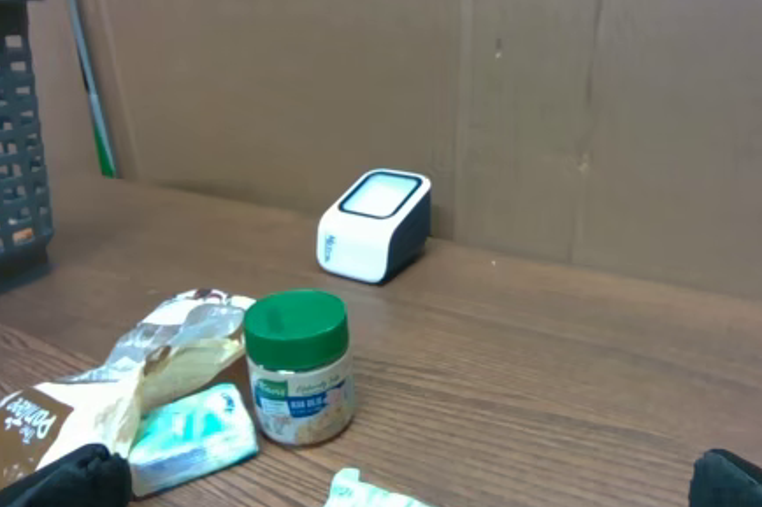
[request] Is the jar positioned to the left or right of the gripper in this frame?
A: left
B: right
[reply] A
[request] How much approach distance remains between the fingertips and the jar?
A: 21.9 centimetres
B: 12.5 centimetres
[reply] A
